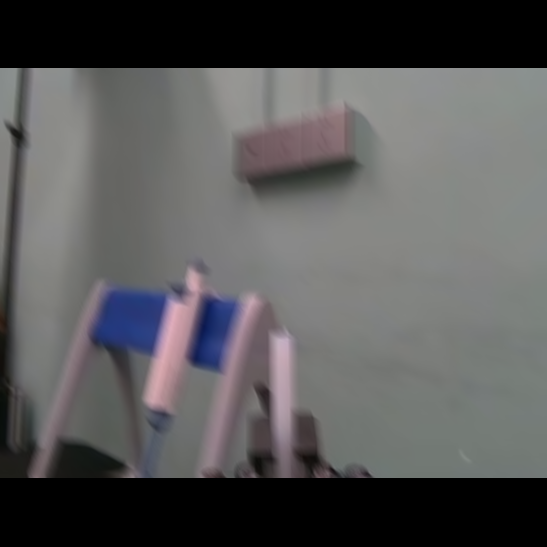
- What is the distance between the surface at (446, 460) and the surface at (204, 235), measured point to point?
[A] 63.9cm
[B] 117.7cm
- [A]
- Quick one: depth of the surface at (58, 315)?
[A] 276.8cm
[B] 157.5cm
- [B]
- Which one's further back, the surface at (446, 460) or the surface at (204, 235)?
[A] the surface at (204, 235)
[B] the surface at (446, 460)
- [A]
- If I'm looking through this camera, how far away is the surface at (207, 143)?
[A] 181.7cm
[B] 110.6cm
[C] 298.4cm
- [B]
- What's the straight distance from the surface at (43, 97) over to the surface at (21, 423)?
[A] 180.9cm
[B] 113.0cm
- [B]
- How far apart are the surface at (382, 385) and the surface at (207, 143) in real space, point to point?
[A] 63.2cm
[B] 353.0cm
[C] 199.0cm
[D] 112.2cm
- [A]
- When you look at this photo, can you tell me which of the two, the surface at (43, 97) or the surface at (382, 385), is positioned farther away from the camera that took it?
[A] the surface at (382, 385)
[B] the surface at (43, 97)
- [B]
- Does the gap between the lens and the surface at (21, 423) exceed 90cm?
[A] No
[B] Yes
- [B]
